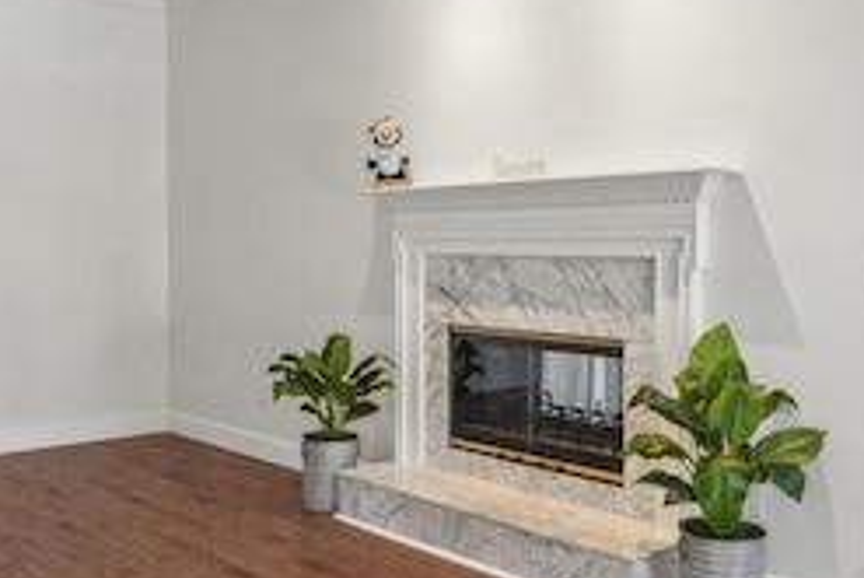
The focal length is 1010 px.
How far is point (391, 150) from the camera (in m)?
4.762
